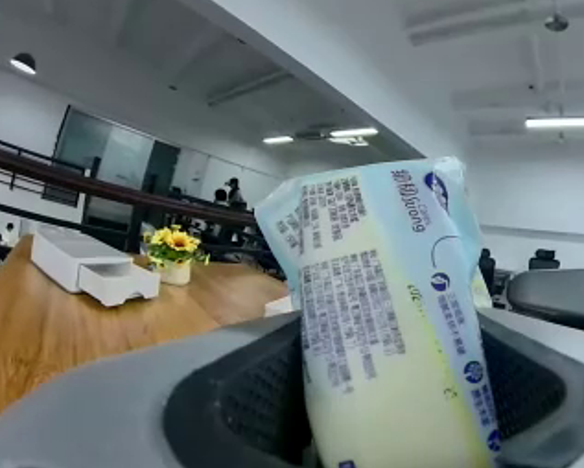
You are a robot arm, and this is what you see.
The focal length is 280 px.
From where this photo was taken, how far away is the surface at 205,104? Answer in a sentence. Seen from the camera, the surface at 205,104 lies at a depth of 21.7 ft.
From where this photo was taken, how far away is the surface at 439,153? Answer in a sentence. Seen from the camera, the surface at 439,153 lies at a depth of 11.3 ft.
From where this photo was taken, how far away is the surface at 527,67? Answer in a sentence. Seen from the camera, the surface at 527,67 lies at a depth of 7.4 ft.
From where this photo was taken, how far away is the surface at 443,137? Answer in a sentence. Seen from the camera, the surface at 443,137 lies at a depth of 11.4 ft.
